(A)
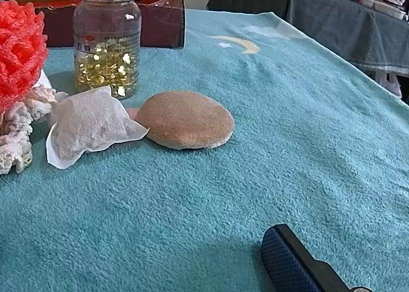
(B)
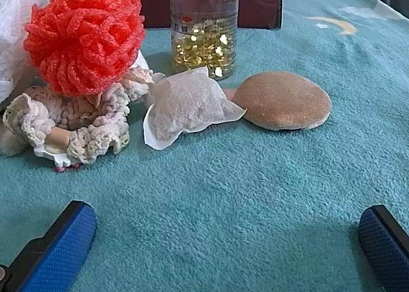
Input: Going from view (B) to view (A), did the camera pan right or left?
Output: right
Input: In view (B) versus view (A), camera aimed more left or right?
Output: left
